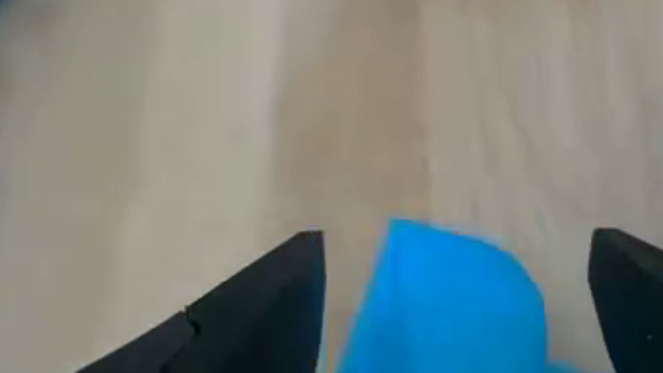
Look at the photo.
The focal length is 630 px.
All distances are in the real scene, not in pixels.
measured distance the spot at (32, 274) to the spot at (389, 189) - 11.0 cm
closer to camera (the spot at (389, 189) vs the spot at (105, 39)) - The spot at (389, 189)
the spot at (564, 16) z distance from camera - 18.2 cm
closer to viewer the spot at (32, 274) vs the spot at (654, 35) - The spot at (654, 35)
